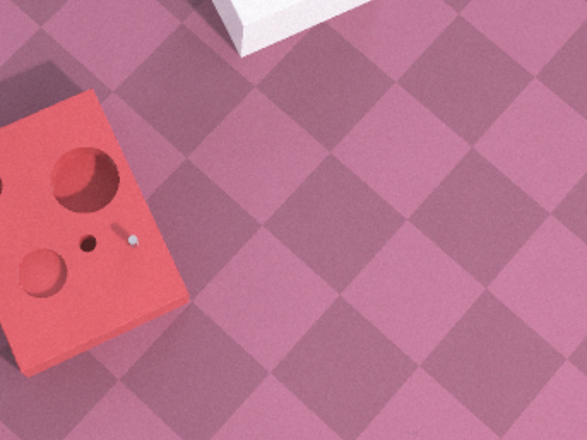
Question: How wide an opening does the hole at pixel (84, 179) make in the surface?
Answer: around 32 millimeters

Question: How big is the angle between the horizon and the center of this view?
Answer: around 77 deg

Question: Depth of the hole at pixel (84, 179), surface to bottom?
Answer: around 13 millimeters

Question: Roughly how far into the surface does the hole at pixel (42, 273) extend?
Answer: around 4 millimeters

